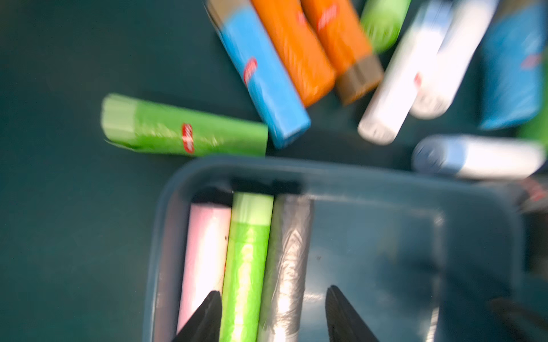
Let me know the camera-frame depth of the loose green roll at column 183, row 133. 17.5cm
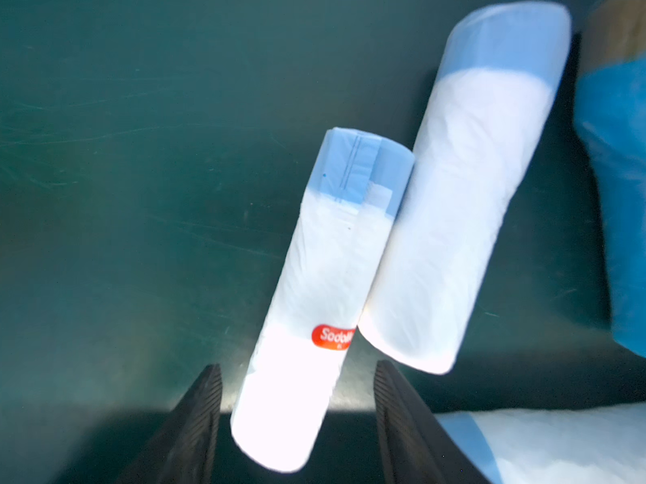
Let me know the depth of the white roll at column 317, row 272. 11.8cm
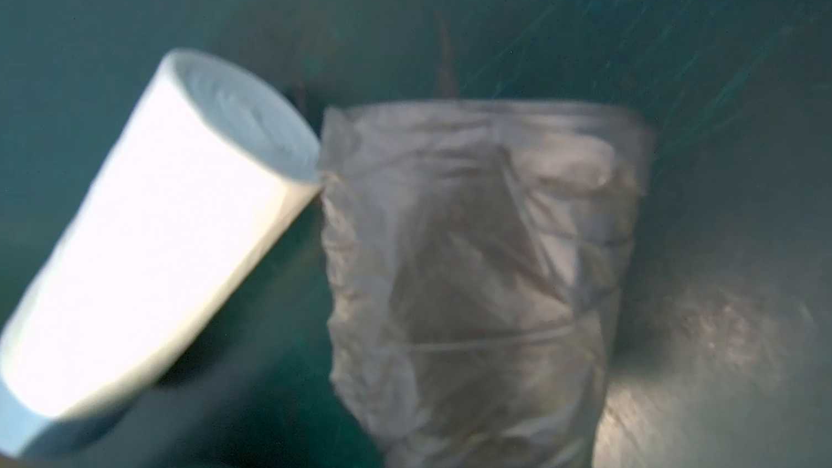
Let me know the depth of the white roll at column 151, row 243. 10.8cm
